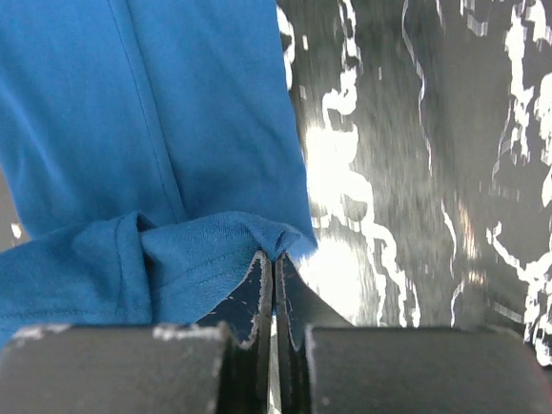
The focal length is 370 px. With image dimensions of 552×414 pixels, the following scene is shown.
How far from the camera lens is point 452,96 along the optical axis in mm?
234

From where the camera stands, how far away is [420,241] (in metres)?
0.254

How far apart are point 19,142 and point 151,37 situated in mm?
110

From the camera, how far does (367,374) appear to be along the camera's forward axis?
31 millimetres

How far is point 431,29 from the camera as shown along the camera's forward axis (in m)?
0.226

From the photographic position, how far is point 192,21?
0.733ft

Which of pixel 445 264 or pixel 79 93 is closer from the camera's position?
pixel 79 93

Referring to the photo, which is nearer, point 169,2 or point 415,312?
point 169,2

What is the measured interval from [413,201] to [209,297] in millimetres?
159

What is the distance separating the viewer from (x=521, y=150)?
0.788 ft

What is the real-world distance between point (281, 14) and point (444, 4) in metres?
0.098

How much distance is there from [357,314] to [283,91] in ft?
0.530

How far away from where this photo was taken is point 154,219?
0.244 metres

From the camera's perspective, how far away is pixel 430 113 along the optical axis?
23.6 cm

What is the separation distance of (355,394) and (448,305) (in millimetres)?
267

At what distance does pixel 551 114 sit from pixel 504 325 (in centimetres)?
14.9

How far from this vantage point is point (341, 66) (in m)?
0.232

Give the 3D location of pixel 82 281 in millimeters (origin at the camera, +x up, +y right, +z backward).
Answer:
(-31, -81, -155)

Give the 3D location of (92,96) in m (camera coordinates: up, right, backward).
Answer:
(0.069, -0.114, -0.233)

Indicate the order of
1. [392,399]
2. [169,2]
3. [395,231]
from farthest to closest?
[395,231], [169,2], [392,399]

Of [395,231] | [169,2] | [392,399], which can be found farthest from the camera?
[395,231]

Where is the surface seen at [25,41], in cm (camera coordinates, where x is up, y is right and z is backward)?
(10.1, -15.3, -22.7)

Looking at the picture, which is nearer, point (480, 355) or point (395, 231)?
point (480, 355)
